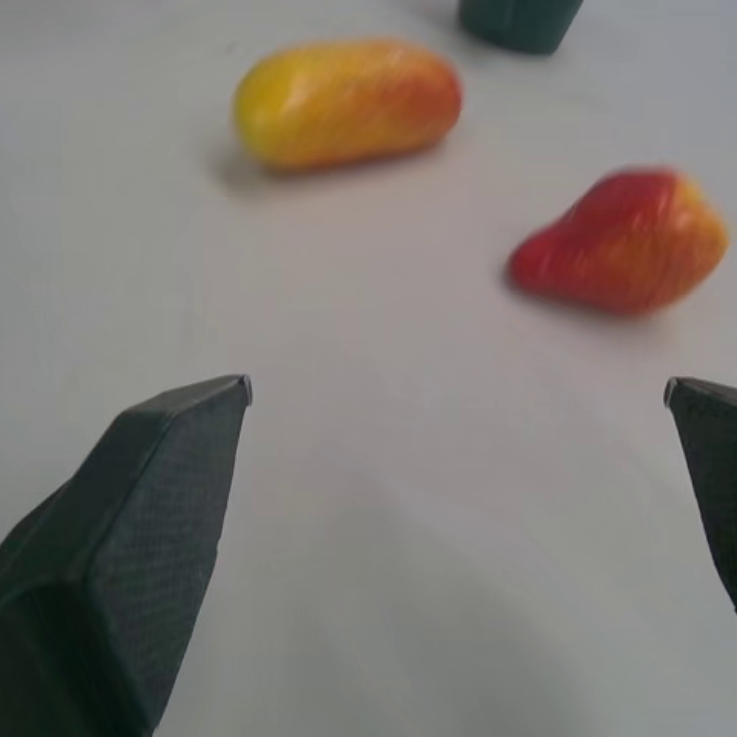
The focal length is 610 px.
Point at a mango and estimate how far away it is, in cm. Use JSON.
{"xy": [349, 103], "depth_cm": 23.6}
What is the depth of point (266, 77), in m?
0.223
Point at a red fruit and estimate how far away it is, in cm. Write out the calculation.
Pixel: (624, 240)
Endpoints: (576, 201), (661, 307)
Apparent span = √((661 - 576)² + (307 - 201)²) = 136 px
Actual span ≈ 5.1 cm
Depth = focal length · actual span / apparent span = 610 · 5.1 / 136 = 22.9 cm
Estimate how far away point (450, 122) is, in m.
0.276
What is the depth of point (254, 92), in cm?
22.2
